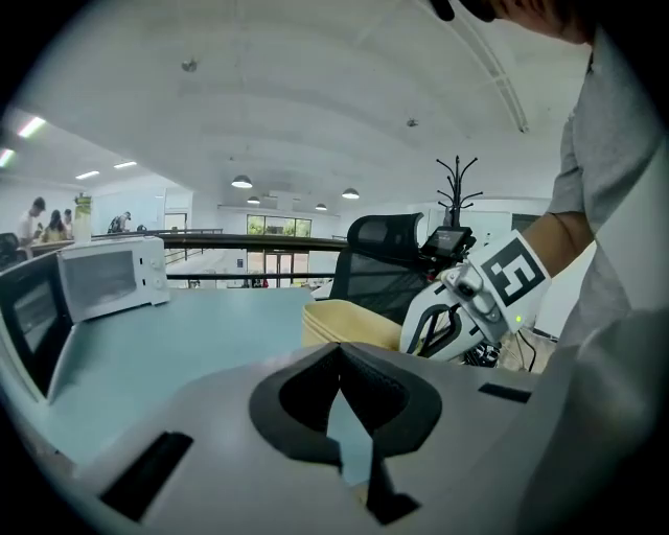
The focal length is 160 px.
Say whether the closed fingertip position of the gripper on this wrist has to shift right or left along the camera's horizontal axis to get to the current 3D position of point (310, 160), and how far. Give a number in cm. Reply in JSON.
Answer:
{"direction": "left", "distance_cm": 74.9}

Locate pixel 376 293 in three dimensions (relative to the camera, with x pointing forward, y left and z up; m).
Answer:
(0.538, -0.145, -0.097)

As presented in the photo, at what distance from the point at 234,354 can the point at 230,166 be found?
5857mm

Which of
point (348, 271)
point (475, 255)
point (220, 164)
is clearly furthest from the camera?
point (220, 164)

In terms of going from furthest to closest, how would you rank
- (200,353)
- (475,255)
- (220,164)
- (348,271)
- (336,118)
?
(220,164), (336,118), (348,271), (200,353), (475,255)

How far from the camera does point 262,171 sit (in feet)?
15.088

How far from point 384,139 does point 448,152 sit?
162.0 centimetres

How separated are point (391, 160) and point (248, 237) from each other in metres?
4.762

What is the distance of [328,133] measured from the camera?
120.78 inches

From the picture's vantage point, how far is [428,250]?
1.219 feet

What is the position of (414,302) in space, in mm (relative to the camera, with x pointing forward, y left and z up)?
(189, -102, -48)

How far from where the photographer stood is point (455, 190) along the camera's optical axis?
0.871 metres

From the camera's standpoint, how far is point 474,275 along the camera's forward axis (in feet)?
0.449

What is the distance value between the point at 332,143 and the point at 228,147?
2812 mm

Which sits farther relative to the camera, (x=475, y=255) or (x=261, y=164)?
(x=261, y=164)

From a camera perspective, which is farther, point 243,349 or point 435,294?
point 243,349

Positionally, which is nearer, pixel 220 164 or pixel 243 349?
pixel 243 349

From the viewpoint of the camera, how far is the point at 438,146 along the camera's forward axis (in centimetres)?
283.8

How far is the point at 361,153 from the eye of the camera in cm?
378.5

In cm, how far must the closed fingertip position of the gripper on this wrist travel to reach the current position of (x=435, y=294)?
13.9

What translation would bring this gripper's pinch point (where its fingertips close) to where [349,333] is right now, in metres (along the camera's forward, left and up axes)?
(0.164, -0.018, -0.072)

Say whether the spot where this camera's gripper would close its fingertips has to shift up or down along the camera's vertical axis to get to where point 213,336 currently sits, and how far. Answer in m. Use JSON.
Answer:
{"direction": "down", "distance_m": 0.152}

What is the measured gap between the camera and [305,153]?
3.866 meters

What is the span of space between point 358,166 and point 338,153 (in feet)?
2.961

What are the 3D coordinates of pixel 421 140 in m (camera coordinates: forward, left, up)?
(2.838, -2.016, 2.926)

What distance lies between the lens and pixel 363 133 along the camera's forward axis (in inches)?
117.63

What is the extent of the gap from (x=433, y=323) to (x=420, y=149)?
15.552 feet
